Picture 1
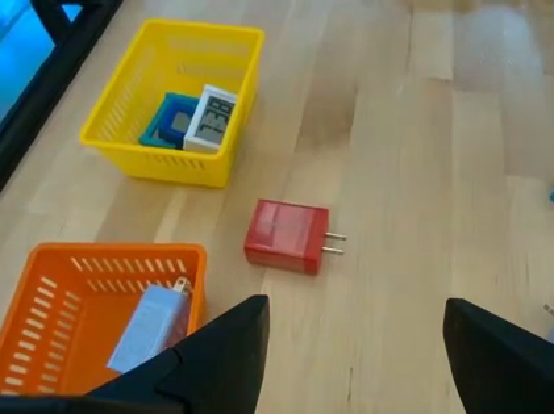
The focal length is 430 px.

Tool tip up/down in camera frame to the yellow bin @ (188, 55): up
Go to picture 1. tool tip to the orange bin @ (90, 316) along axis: 0.171 m
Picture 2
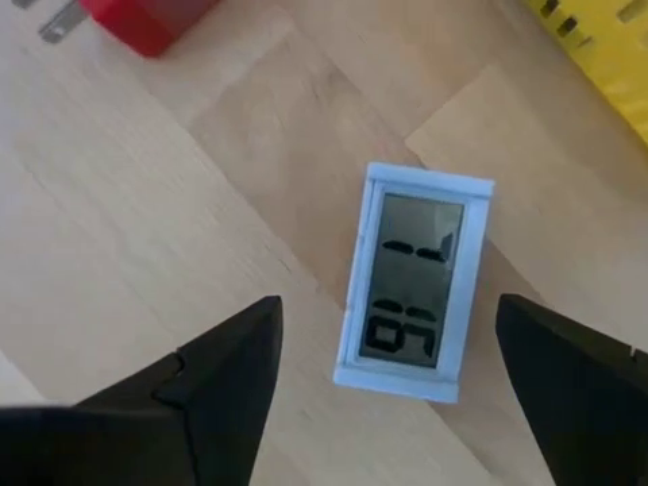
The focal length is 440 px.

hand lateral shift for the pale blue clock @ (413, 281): right 0.006 m
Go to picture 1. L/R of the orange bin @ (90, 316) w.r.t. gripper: left
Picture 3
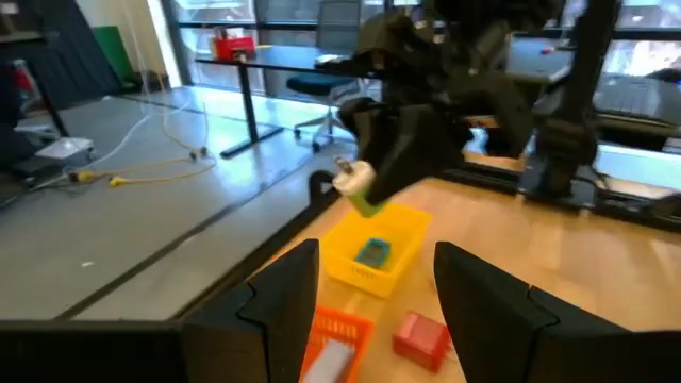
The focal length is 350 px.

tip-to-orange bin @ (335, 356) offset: left 0.018 m, down 0.207 m, forward 0.164 m
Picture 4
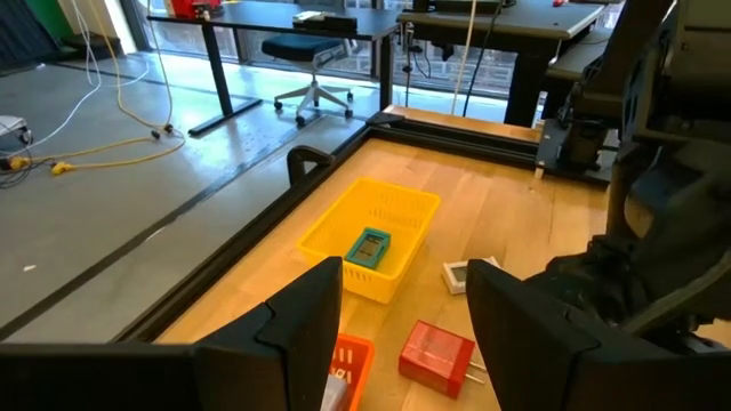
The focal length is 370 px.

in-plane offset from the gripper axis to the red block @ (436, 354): right 0.048 m, down 0.170 m
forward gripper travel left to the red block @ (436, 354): 0.159 m
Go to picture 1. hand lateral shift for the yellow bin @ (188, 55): left 0.134 m
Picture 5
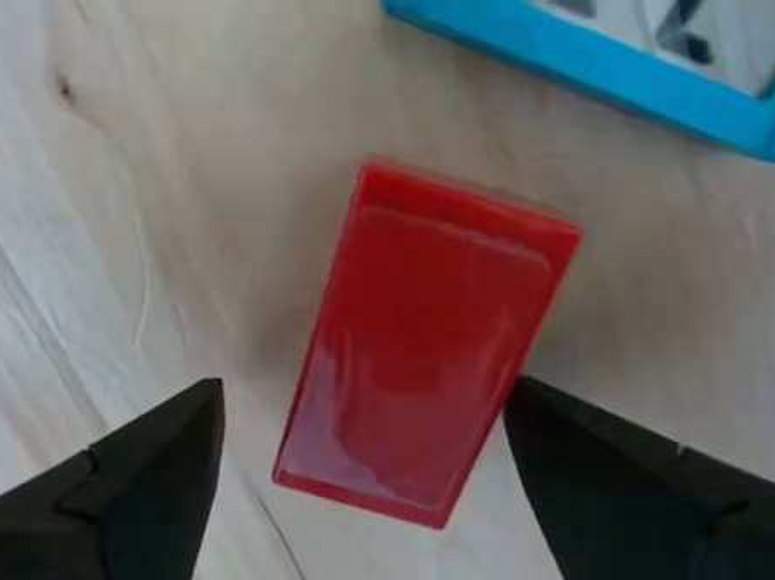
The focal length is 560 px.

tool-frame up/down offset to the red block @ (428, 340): up 0.019 m
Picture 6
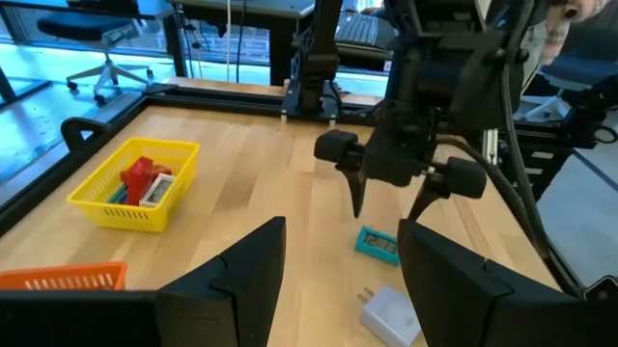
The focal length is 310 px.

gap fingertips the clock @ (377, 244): 0.323 m
